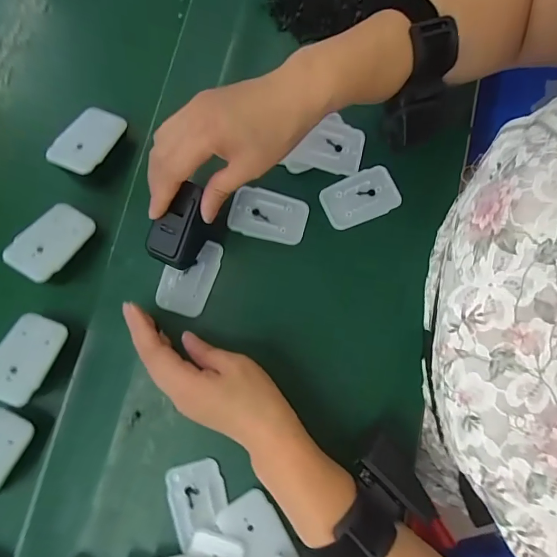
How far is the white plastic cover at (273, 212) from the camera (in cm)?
37.2
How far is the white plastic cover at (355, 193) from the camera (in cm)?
37.6
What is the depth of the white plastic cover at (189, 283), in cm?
36.1
